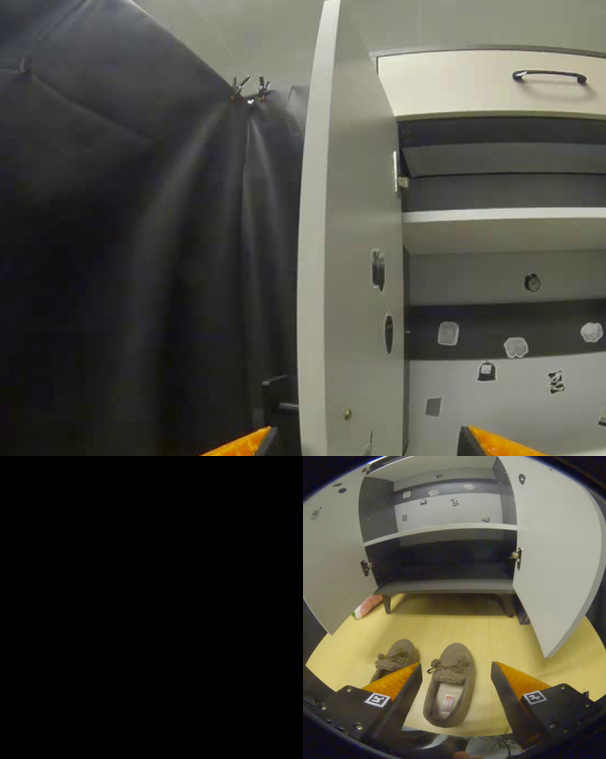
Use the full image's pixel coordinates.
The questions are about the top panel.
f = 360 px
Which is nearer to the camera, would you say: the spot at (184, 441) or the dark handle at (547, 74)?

The dark handle at (547, 74)

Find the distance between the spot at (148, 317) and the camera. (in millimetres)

608 millimetres

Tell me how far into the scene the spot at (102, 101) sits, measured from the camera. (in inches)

20.2 inches

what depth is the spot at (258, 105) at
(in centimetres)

102.7 centimetres

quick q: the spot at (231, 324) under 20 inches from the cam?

No

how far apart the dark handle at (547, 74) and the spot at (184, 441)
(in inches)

39.5 inches

